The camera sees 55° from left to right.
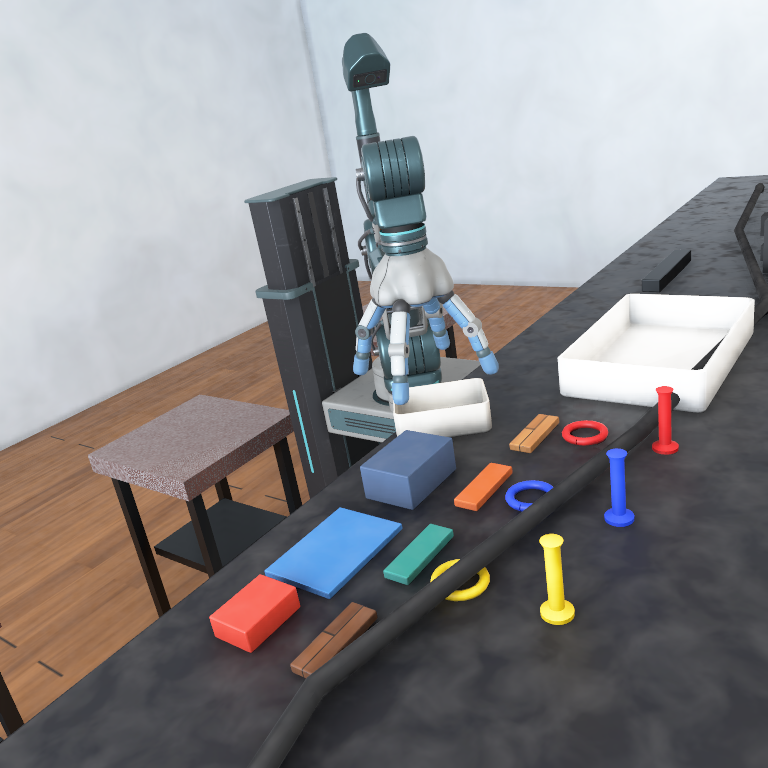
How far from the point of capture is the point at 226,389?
12.170 feet

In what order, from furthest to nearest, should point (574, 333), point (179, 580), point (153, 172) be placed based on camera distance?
point (153, 172) > point (179, 580) > point (574, 333)

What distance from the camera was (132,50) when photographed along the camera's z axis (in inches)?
148.10

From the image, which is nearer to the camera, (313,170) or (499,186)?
(499,186)

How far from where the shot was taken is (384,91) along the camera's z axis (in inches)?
180.00

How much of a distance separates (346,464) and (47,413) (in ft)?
7.932

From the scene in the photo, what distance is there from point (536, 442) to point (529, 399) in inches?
5.79

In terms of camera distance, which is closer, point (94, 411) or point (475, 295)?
point (94, 411)

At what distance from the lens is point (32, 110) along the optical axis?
338.7cm

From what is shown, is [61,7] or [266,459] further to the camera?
[61,7]

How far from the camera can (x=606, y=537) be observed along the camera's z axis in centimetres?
74.5

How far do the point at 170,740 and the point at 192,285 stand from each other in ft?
12.613

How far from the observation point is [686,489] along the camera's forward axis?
31.48 inches

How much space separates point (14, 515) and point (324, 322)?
1.863m

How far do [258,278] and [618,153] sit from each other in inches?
87.90

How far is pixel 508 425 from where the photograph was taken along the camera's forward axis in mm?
1004

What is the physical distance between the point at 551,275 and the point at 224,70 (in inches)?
88.75

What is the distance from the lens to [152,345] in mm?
4049

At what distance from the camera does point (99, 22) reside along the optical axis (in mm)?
3603

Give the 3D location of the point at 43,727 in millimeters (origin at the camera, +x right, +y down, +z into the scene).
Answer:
(-290, 293, 627)

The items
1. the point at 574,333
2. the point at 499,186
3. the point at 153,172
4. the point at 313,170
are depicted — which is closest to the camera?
the point at 574,333

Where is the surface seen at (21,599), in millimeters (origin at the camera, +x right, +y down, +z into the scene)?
(-1133, 674, 2298)

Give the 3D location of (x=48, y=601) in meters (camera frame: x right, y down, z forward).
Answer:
(-1.034, 0.670, 2.266)
